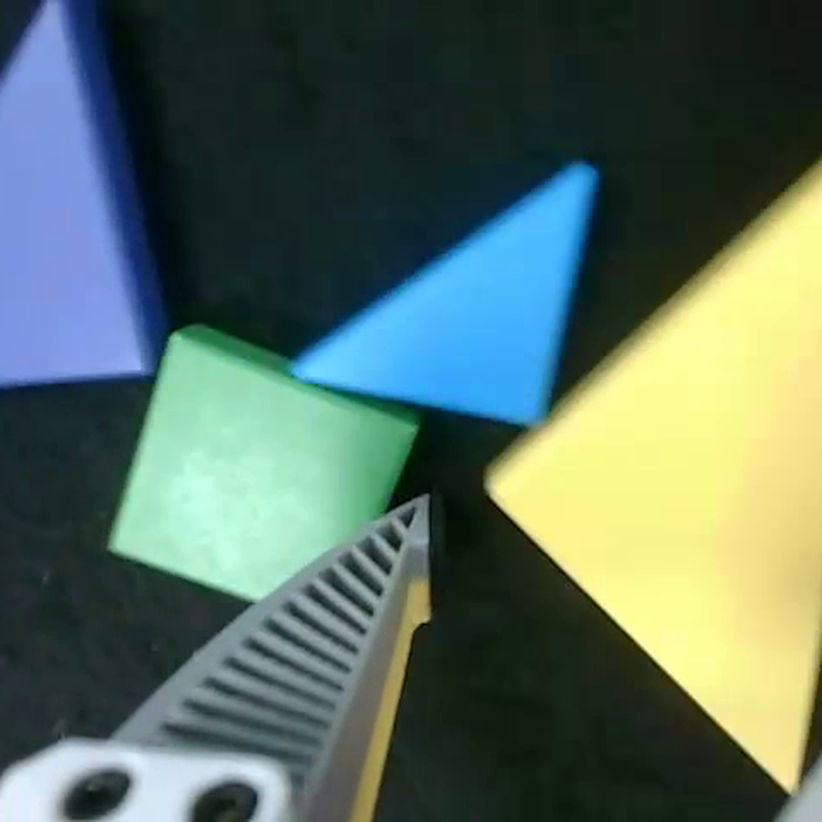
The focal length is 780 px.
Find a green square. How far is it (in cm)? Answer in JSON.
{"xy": [249, 464], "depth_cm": 10.5}
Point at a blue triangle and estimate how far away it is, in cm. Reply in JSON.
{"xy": [464, 317], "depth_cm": 10.0}
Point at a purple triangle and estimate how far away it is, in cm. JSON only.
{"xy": [36, 225], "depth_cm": 9.9}
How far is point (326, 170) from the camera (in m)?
0.102
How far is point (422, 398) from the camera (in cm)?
10.3
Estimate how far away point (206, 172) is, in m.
0.102
